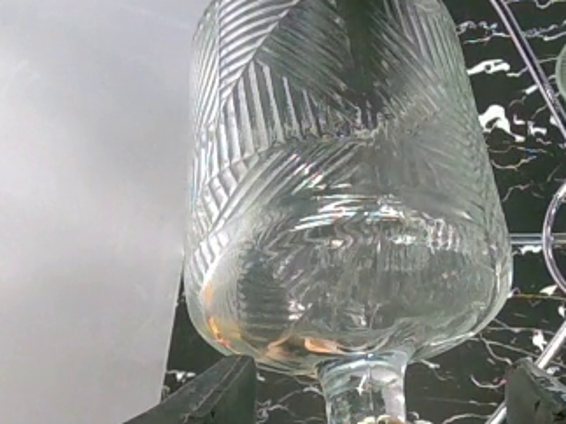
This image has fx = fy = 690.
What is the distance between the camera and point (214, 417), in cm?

10.7cm.

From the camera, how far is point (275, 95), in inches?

5.3in.

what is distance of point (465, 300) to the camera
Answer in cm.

12.0cm.

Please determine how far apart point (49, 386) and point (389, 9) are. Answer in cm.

59.8cm.

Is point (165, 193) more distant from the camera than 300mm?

Yes.

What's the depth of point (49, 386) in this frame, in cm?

65.4cm.

